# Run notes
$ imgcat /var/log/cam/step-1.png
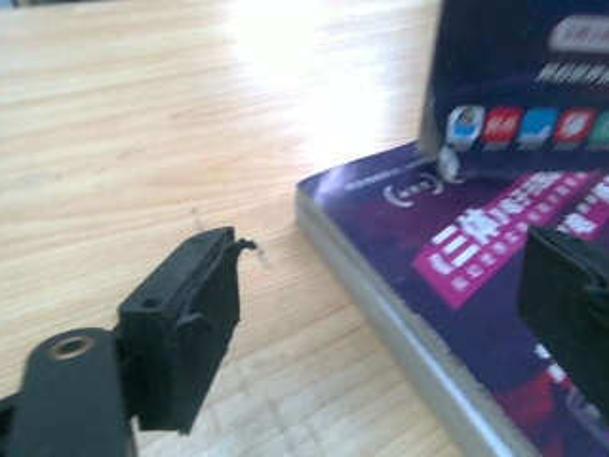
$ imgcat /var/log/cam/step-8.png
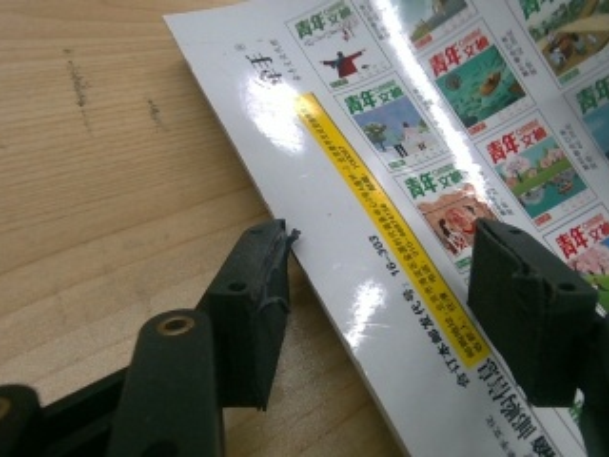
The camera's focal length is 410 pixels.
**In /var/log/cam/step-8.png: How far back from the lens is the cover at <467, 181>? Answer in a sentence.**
The cover at <467, 181> sits 125 mm from the camera.

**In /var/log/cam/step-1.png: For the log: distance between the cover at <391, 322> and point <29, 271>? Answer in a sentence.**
The 3D distance between the cover at <391, 322> and point <29, 271> comes to 147 mm.

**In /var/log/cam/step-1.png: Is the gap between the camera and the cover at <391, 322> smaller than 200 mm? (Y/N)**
Y

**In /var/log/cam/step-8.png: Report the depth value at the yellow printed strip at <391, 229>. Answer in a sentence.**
The distance from the camera to the yellow printed strip at <391, 229> comes out to 105 mm.

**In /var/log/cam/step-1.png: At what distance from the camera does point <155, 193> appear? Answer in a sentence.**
The distance from the camera to point <155, 193> is 208 mm.

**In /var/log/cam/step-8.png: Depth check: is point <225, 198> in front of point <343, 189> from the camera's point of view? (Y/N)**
N

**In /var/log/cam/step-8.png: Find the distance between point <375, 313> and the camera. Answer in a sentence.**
Judging by eye, point <375, 313> is 94 mm from the camera.

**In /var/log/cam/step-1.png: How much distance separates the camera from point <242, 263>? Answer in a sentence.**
Point <242, 263> sits 184 mm from the camera.

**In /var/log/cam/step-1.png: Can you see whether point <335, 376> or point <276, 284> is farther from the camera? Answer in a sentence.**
Measured from the camera, the farther of point <335, 376> and point <276, 284> is point <276, 284>.

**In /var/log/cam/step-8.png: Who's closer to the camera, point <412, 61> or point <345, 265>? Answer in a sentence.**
Comparing how far point <412, 61> and point <345, 265> are from the camera, the nearer is point <345, 265>.

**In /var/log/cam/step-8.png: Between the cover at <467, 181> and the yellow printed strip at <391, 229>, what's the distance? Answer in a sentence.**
The straight-line distance between the cover at <467, 181> and the yellow printed strip at <391, 229> is 37 mm.

